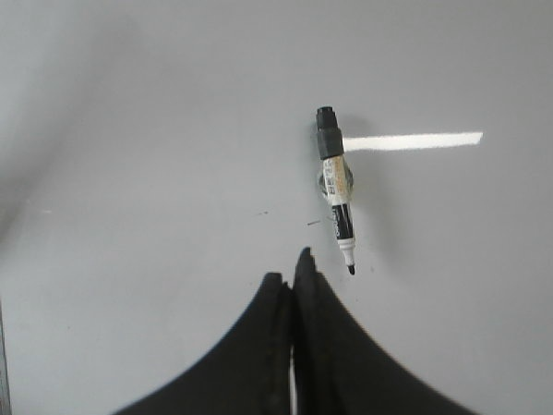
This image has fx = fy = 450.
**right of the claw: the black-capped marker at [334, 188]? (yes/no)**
Yes.

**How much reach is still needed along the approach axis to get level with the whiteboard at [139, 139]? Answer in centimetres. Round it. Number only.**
28

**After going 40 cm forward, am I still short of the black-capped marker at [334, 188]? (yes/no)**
No.

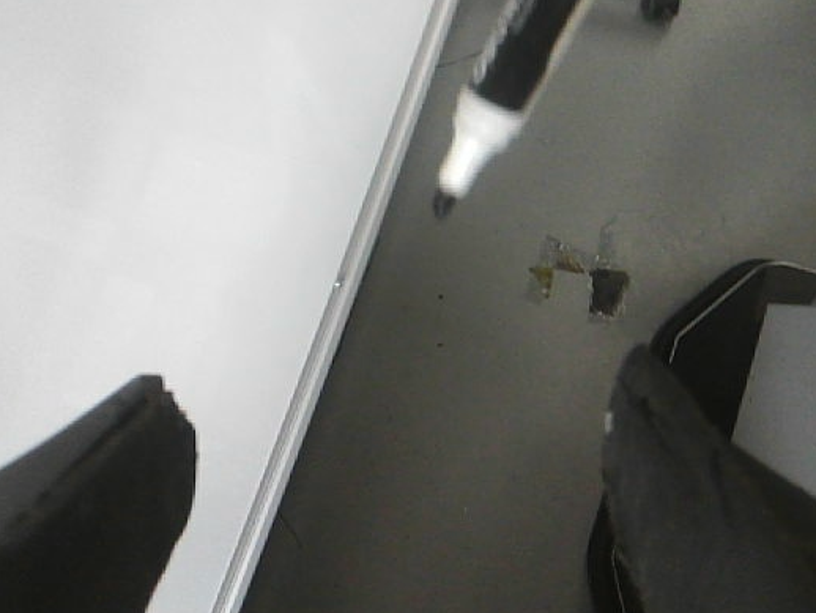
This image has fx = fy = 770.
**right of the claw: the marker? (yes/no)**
Yes.

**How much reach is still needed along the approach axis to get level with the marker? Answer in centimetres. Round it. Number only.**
6

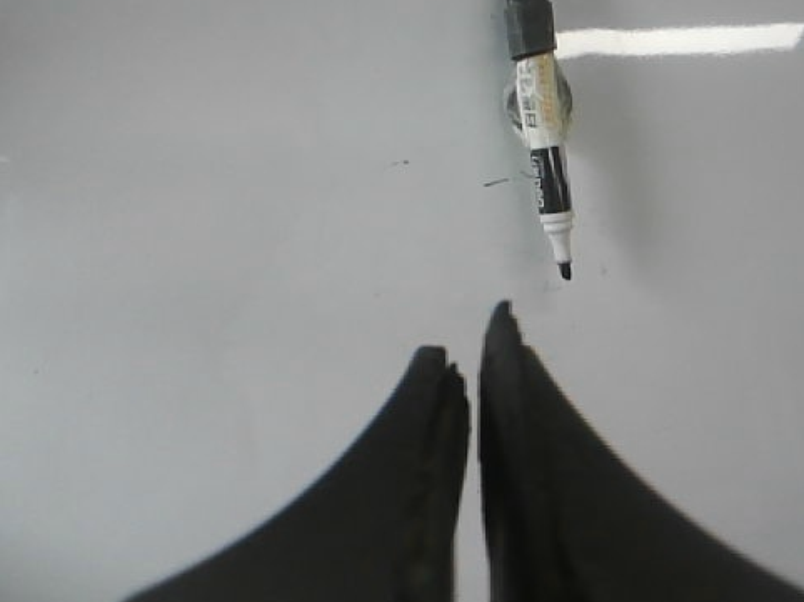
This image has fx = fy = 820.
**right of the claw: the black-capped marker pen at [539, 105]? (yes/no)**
Yes.

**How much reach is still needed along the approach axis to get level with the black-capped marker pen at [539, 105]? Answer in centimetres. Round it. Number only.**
24

